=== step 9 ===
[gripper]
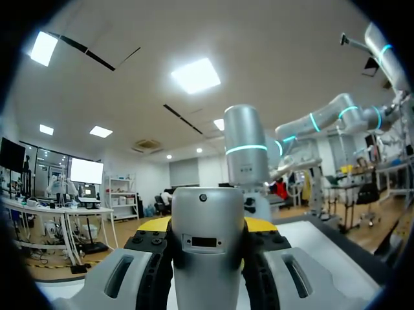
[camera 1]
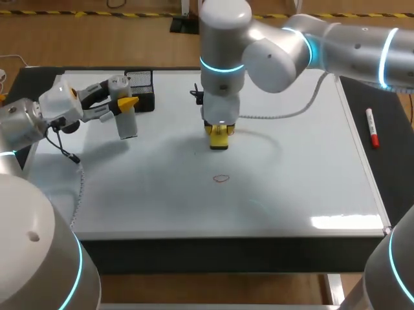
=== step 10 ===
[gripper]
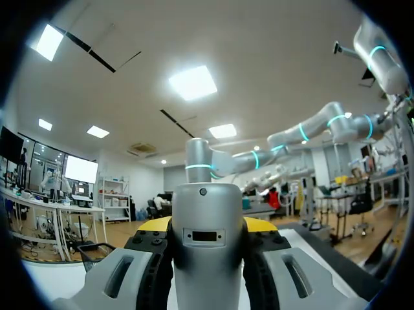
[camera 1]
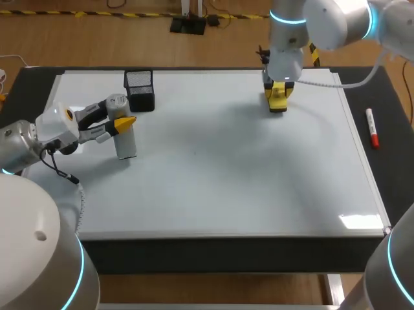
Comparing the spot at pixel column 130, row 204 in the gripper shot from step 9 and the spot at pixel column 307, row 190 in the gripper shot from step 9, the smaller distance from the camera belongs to the spot at pixel column 307, row 190 in the gripper shot from step 9.
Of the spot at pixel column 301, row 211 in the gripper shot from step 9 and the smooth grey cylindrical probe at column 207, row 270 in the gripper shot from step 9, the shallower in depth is the smooth grey cylindrical probe at column 207, row 270 in the gripper shot from step 9.
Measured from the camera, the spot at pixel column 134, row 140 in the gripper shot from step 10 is 3.65 m away.
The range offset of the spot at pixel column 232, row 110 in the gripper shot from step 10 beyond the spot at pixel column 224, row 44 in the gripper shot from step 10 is 1.45 m.
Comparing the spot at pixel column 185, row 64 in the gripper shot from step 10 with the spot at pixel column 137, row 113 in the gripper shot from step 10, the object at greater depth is the spot at pixel column 137, row 113 in the gripper shot from step 10.
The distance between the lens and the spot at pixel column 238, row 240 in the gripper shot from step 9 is 0.07 m.
